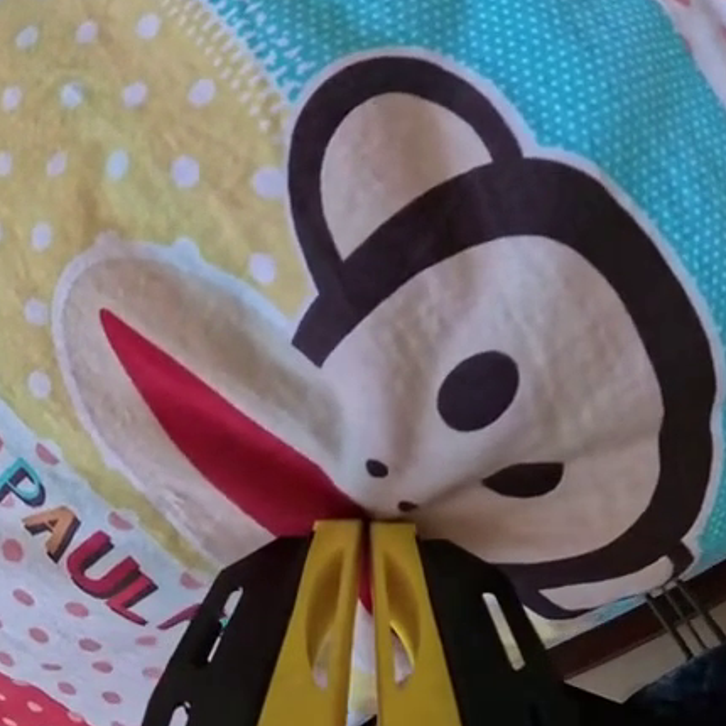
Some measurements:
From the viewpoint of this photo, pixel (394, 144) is 115 millimetres away.
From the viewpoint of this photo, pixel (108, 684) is 149 millimetres away.
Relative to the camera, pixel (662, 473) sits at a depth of 130 millimetres.
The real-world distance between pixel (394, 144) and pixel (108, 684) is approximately 214 millimetres.
